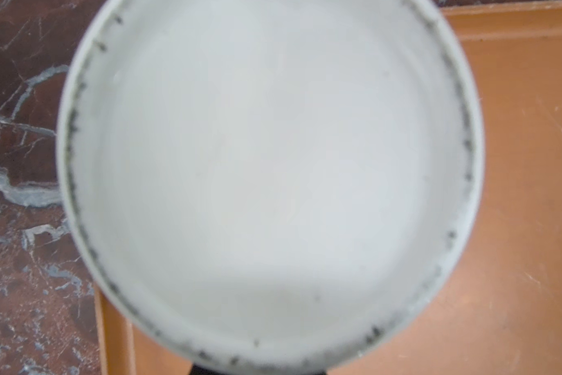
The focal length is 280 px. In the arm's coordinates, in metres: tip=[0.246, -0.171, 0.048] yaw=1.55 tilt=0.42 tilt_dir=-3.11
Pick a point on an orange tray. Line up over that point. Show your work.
Orange tray: at (537, 322)
Going straight down, the gripper lands at: (258, 262)
Gap right in the image ~ 0.133 m
Gap up in the image ~ -0.026 m
Image right, in the arm's axes = (cos(yaw), sin(yaw)) = (cos(1.55), sin(1.55)) = (0.021, 1.000)
Image up, in the arm's axes = (-sin(yaw), cos(yaw)) = (-1.000, 0.021)
Move = gap right * image right + gap up * image up = 0.133 * (0.021, 1.000) + (-0.026) * (-1.000, 0.021) = (0.029, 0.132) m
Target = tip + move = (0.246, -0.171) + (0.029, 0.132) = (0.275, -0.039) m
Distance to move = sqrt(0.029**2 + 0.132**2) = 0.135 m
Lined up before the move (within 0.02 m)? 0.135 >= 0.02, so no
